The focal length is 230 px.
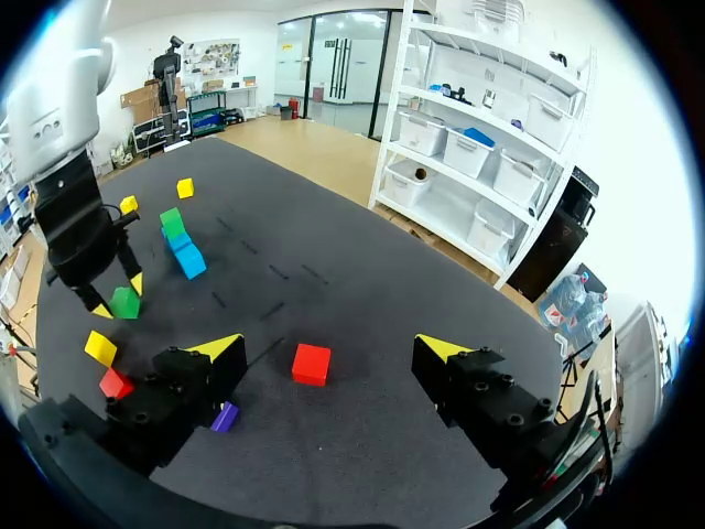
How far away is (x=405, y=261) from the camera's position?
1.097 feet

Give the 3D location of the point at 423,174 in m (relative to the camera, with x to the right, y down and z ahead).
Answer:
(0.519, -0.498, 1.286)

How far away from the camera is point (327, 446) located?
157mm

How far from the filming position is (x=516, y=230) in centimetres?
125.5

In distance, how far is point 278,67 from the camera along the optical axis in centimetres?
296.5

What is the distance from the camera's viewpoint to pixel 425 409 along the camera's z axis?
0.188m

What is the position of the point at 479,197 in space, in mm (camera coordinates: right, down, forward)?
(1065, -444, 1479)

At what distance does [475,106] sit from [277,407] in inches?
71.24

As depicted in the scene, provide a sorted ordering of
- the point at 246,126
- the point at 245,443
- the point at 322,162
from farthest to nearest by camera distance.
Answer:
the point at 246,126, the point at 322,162, the point at 245,443

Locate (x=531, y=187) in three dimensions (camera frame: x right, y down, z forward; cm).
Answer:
(102.4, -36.5, 87.4)

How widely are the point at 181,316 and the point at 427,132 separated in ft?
4.585

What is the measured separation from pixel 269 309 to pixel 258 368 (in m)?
0.073

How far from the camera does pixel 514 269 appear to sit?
1232 millimetres

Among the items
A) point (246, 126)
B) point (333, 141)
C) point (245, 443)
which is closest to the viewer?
point (245, 443)

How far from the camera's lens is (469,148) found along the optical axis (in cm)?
101.3

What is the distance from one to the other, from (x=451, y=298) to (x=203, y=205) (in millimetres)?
452

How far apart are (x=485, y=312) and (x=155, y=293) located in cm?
45.8

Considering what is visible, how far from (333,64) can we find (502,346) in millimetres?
3814

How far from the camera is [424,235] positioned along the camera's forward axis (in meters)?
1.525

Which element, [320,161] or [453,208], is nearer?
[453,208]

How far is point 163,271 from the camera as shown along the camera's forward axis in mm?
267

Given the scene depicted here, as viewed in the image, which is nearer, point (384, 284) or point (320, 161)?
point (384, 284)

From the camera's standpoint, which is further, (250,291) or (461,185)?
(461,185)
